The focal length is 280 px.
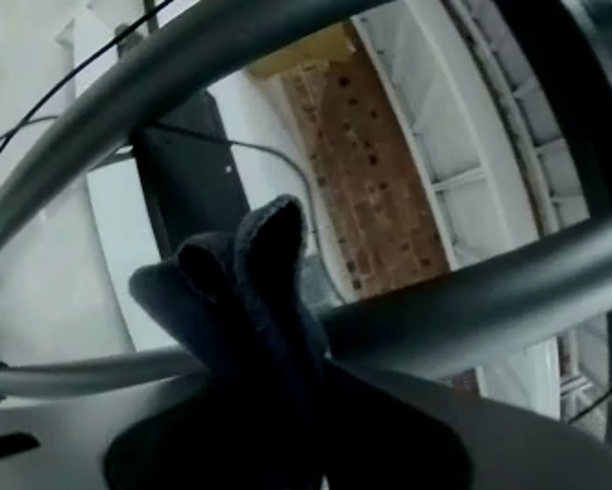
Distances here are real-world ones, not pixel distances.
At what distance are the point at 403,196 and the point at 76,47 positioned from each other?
1.293 meters

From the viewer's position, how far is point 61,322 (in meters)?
0.581

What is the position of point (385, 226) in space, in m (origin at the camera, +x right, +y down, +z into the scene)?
(0.319, -0.073, 1.099)

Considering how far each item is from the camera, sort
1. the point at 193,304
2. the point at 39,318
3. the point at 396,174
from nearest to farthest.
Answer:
the point at 193,304 < the point at 39,318 < the point at 396,174

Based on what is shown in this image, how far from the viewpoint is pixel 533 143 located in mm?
843

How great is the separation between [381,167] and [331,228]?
31.9 cm

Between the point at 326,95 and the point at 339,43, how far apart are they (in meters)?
0.505

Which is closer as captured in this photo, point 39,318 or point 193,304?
point 193,304

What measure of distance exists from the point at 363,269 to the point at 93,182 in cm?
100.4

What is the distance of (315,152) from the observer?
1120mm

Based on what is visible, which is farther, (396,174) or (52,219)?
(396,174)

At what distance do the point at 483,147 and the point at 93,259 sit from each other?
1236 millimetres

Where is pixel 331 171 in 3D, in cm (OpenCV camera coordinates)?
(10.8, -30.2, 111.5)

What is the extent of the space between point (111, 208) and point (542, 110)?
1367 mm

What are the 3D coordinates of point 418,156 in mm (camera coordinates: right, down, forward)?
(419, -324, 965)

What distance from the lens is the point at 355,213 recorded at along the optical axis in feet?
3.671

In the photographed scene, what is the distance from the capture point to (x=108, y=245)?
0.641 m

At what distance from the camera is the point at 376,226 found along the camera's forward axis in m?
1.108

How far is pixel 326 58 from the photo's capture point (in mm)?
631

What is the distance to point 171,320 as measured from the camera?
3.29 inches

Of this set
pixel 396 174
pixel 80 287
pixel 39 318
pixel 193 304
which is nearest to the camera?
pixel 193 304

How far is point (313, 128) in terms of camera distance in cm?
110.2
